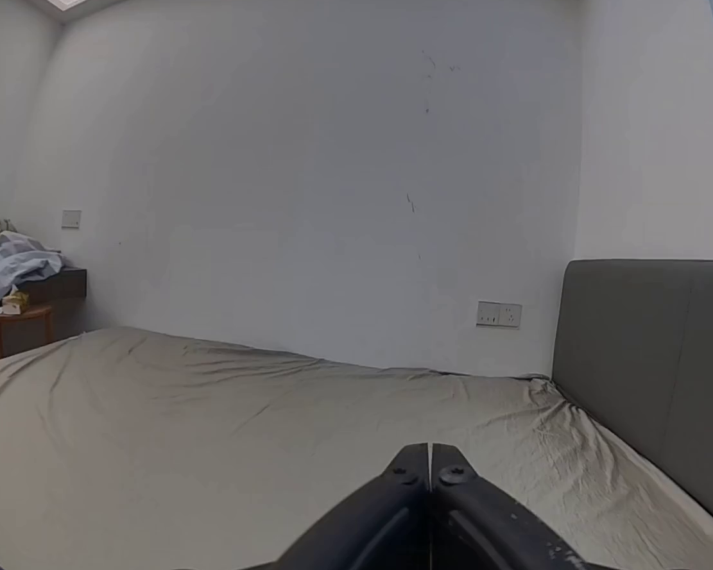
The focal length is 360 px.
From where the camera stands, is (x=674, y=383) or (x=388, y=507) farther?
(x=674, y=383)

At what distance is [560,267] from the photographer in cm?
126.5

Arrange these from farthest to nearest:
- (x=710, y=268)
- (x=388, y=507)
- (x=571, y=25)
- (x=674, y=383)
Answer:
(x=571, y=25)
(x=674, y=383)
(x=710, y=268)
(x=388, y=507)

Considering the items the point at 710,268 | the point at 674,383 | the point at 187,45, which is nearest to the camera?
the point at 710,268

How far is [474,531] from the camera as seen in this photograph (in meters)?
0.063

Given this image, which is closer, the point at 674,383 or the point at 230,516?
the point at 230,516

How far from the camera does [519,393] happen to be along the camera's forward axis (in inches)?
44.57

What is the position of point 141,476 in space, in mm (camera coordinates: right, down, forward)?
(-418, 341, 553)

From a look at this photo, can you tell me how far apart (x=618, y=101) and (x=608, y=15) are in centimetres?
43.8

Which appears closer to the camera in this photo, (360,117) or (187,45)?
(360,117)

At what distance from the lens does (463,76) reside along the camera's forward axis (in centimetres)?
128.9

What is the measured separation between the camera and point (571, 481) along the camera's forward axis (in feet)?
1.938

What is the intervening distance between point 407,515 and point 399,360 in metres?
1.343

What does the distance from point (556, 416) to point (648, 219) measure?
65.5cm

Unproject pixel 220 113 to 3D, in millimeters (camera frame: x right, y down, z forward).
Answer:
(-628, -740, 1447)

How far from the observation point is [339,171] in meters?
1.383

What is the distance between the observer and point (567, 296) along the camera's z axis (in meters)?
1.183

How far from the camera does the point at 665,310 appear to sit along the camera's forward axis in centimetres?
60.6

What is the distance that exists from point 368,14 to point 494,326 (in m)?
1.454

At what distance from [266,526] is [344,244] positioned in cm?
105.5

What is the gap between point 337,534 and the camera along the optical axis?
6.4 cm

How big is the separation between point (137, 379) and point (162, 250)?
708mm

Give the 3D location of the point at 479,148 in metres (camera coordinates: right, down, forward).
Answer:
(0.462, -0.540, 1.297)
